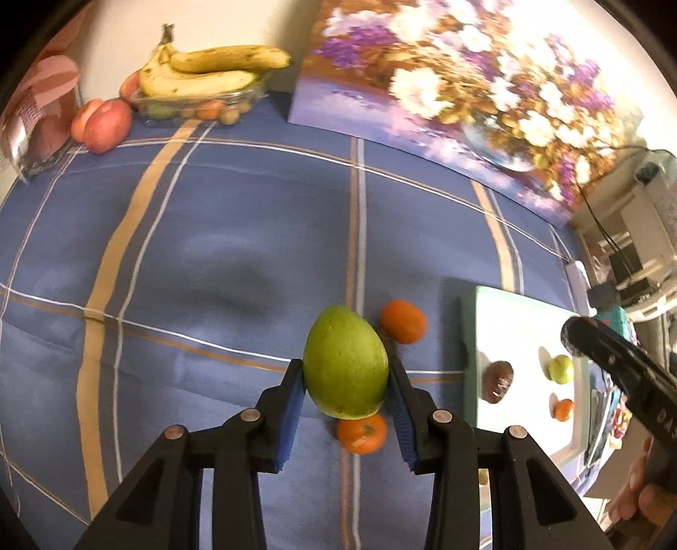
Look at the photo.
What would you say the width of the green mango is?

about 3.4 centimeters

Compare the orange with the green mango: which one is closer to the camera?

the green mango

